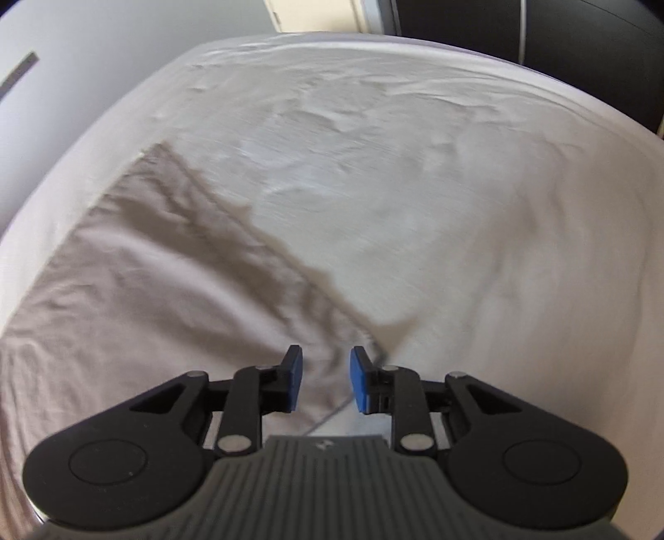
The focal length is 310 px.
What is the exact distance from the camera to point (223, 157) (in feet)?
1.20

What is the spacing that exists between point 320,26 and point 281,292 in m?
2.04

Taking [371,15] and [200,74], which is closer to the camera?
[200,74]

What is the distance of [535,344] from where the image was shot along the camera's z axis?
16.6 cm

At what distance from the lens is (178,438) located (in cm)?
5.3

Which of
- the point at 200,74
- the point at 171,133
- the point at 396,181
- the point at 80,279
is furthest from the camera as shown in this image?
the point at 200,74

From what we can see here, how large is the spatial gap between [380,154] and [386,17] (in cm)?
156.6

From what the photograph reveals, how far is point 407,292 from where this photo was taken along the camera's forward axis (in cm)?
21.0

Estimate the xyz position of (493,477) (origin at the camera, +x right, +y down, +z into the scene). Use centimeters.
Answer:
(3.1, 3.7, 4.2)

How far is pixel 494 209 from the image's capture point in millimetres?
222

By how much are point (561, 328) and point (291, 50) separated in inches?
26.38

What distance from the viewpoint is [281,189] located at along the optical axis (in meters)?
0.30

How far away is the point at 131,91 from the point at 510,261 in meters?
1.28

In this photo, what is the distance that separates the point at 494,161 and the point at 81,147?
1106 millimetres

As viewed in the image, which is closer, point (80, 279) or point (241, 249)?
point (241, 249)

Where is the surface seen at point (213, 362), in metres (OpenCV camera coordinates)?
(-0.089, 0.067, 0.227)

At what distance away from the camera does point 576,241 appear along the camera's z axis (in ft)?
0.61

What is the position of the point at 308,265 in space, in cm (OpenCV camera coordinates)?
(-1.4, -0.9, 24.4)

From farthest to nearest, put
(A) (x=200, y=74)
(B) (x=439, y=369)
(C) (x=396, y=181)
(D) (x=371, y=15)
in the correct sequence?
1. (D) (x=371, y=15)
2. (A) (x=200, y=74)
3. (C) (x=396, y=181)
4. (B) (x=439, y=369)

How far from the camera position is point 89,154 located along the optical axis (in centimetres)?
61.5

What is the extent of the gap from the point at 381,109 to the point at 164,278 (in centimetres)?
30.8

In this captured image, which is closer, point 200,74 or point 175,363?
point 175,363

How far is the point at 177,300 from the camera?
0.27 m
